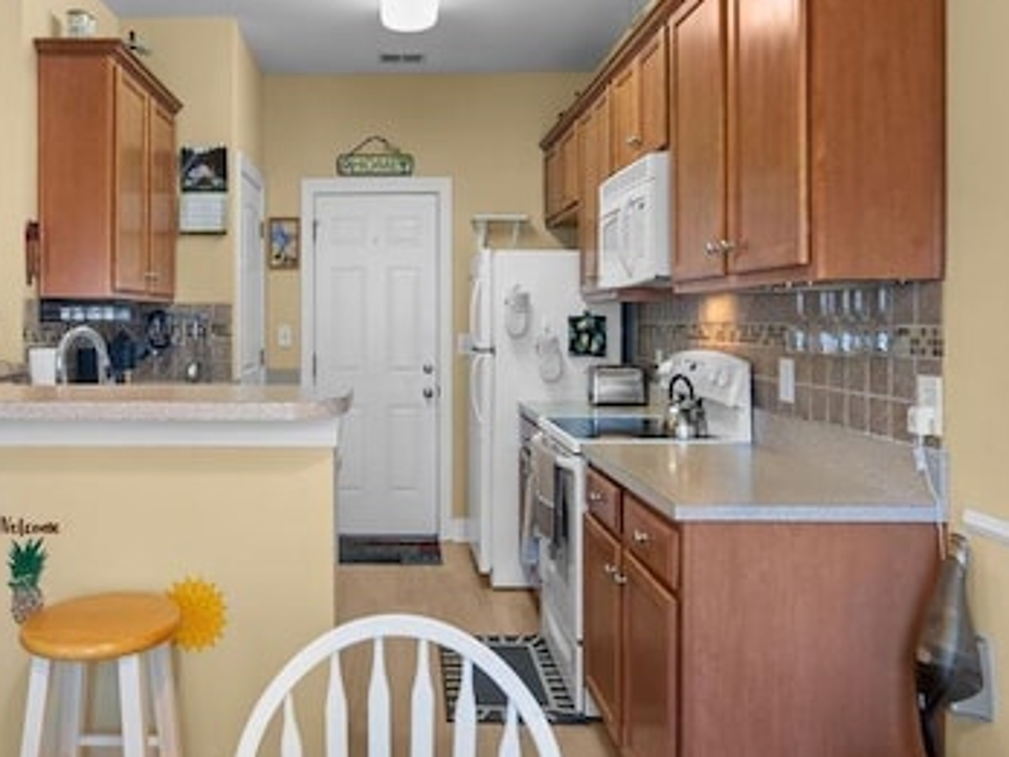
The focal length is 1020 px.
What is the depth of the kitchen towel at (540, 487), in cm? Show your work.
Edge pixels: (535, 435), (537, 537)
Physical size ~ 38.5 cm
Size in the image = sqrt((537 - 535)**2 + (537 - 435)**2) = 102 px
Distance = focal length * physical size / size in the image = 1020 * 38.5 / 102 = 385.0 cm
